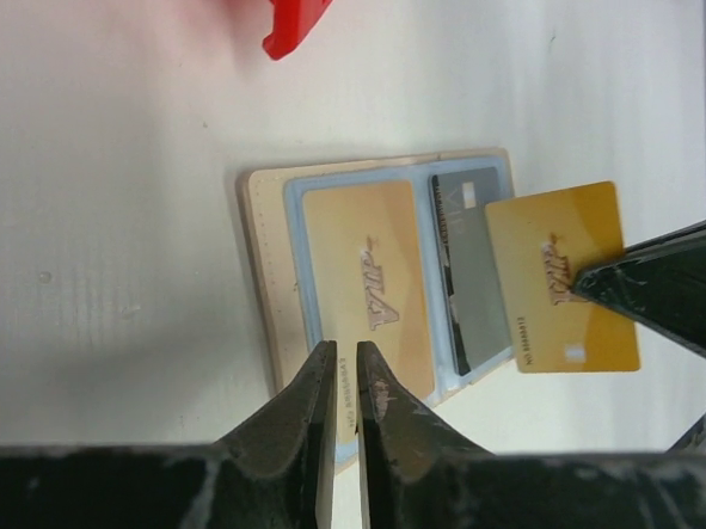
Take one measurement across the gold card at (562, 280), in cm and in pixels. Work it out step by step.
Real size ≈ 8.2 cm
Opposite edges: (549, 192), (576, 372)
Size in pixels = √((576 - 549)² + (372 - 192)²) = 182 px
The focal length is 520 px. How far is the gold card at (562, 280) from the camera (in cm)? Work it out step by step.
Distance from the camera = focal length · real size / size in pixels = 520 · 8.2 / 182 = 23.4 cm
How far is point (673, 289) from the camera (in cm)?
19.9
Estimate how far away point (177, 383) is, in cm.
14.2
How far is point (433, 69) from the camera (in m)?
0.221
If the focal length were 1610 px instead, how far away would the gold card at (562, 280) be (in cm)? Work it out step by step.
Distance from the camera = focal length · real size / size in pixels = 1610 · 8.2 / 182 = 72.5 cm
